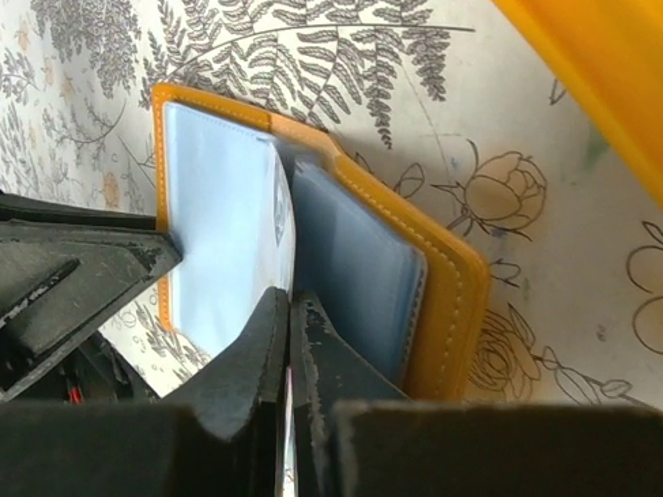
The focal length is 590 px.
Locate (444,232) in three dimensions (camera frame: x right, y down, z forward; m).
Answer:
(0.023, -0.004, 0.124)

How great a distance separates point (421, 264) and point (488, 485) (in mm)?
90

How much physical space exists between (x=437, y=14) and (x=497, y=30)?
1.5cm

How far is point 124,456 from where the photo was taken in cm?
3.1

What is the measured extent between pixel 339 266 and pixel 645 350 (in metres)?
0.064

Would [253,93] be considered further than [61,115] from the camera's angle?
No

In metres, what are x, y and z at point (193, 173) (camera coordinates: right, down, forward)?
(-0.046, -0.025, 0.195)

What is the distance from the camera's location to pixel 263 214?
171 mm

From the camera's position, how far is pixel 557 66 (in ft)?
0.247

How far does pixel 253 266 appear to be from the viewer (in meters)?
0.184

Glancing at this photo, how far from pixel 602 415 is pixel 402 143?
0.371 feet

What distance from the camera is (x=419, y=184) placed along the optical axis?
0.462 ft

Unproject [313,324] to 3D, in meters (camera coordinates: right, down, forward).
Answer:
(-0.004, 0.015, 0.115)

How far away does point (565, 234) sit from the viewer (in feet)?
0.383

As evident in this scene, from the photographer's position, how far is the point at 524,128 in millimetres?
118

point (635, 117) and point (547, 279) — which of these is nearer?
point (635, 117)

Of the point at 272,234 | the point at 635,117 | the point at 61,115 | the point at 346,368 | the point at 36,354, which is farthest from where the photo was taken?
the point at 61,115

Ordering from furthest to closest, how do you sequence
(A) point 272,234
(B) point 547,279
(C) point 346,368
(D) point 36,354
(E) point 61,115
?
(E) point 61,115 → (D) point 36,354 → (A) point 272,234 → (B) point 547,279 → (C) point 346,368

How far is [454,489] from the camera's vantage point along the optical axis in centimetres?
3.1

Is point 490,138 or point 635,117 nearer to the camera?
point 635,117

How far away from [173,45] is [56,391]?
10.33 inches

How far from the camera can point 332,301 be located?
0.143m

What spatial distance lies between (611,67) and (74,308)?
0.197 metres
